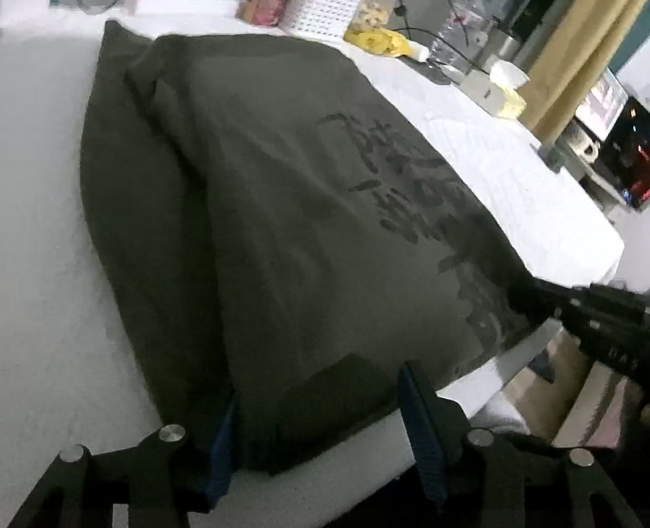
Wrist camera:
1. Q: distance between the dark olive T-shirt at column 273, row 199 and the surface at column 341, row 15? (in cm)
41.9
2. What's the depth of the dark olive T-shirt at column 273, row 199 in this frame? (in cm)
16.6
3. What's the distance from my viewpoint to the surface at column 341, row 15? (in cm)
41.9
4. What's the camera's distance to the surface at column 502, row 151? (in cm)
43.4
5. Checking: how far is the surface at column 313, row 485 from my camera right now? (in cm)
11.3
